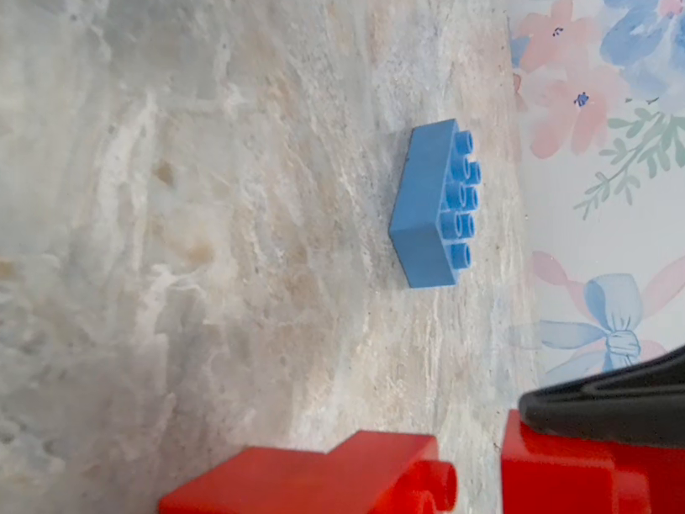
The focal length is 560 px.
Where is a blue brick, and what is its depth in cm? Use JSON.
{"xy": [434, 226], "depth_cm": 20.8}
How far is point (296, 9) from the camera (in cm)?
16.4
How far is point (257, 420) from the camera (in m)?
0.132
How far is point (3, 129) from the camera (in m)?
0.083
